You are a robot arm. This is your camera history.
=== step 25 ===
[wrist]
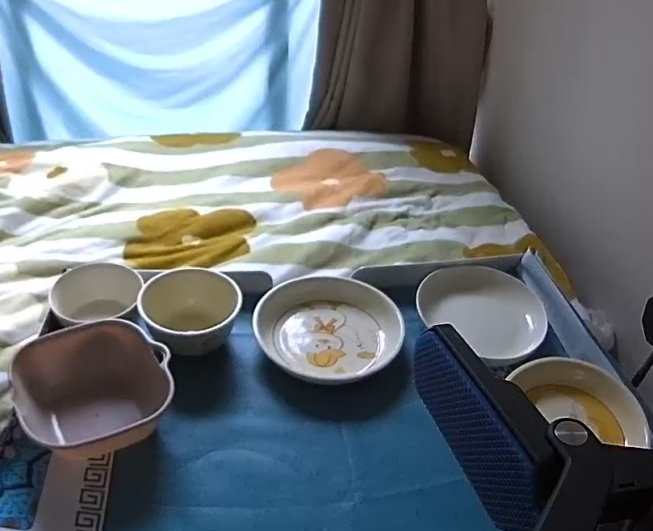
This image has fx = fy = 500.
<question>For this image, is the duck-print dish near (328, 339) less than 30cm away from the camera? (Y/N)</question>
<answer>N</answer>
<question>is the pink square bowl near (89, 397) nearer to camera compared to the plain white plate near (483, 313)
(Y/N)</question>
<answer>Y</answer>
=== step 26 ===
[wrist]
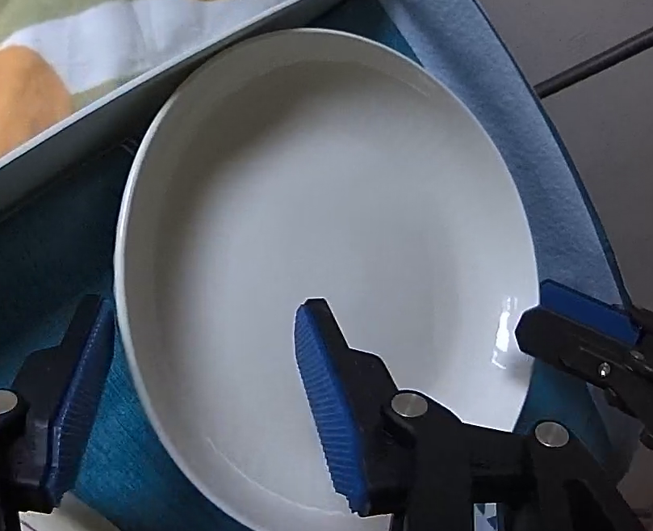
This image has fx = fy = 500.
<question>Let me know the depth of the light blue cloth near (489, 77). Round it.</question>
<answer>21cm</answer>
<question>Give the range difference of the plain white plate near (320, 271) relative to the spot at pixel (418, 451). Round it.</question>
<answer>11cm</answer>
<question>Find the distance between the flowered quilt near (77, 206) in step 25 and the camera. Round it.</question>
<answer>113cm</answer>
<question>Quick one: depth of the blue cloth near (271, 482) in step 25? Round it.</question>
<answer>44cm</answer>
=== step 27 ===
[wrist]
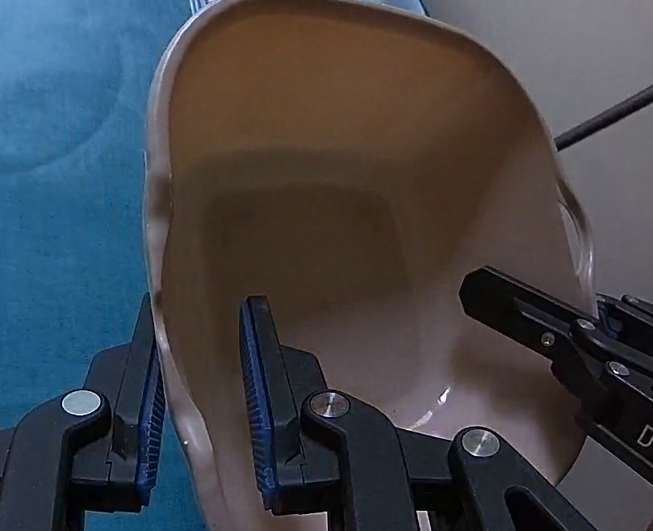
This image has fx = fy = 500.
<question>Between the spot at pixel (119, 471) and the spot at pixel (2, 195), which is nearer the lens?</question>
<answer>The spot at pixel (119, 471)</answer>
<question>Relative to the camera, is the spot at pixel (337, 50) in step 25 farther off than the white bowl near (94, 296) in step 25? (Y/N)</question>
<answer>Y</answer>
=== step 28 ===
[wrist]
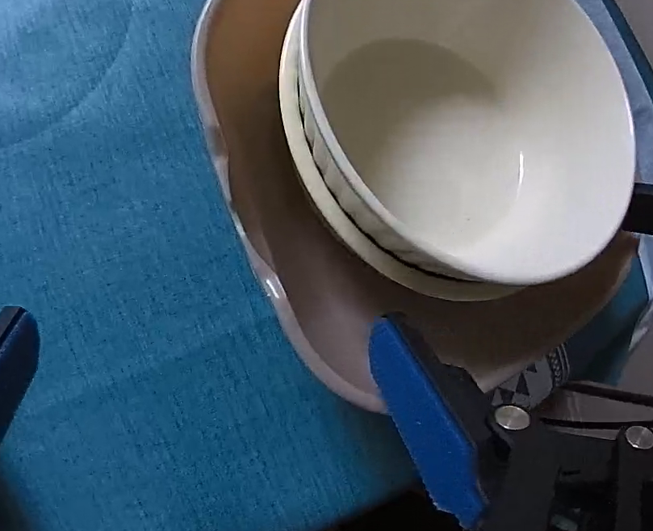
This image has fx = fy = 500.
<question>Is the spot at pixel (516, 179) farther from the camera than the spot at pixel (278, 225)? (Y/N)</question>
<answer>Y</answer>
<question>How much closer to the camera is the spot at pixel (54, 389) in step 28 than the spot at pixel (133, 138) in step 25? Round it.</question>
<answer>123cm</answer>
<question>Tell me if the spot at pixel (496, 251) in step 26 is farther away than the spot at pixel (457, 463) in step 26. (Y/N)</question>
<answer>Y</answer>
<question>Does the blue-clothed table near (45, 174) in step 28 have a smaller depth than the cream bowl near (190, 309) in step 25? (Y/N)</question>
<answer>Y</answer>
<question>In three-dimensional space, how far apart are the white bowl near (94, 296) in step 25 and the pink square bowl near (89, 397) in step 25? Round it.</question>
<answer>15cm</answer>
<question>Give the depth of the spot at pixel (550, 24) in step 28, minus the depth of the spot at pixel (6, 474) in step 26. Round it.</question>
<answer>9cm</answer>
